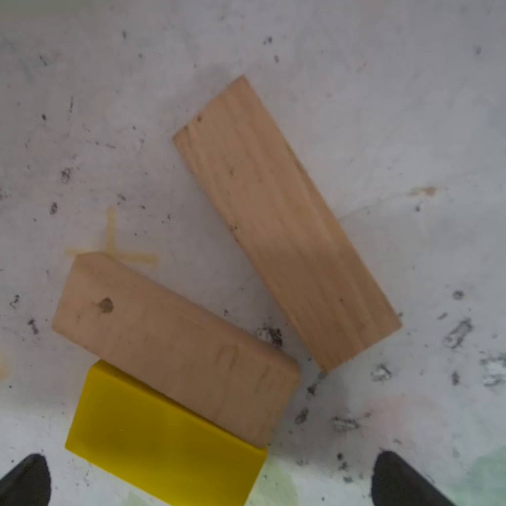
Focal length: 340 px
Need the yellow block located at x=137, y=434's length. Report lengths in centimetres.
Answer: I'd put the yellow block located at x=137, y=434 at 6.0 centimetres.
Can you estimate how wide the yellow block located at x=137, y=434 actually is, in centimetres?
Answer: Maybe 3.0 centimetres.
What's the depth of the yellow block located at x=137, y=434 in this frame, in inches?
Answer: I'd say 4.2 inches.
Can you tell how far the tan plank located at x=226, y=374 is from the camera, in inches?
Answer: Somewhere near 3.9 inches.
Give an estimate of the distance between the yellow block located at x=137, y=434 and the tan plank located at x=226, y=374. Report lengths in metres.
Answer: Roughly 0.035 metres.
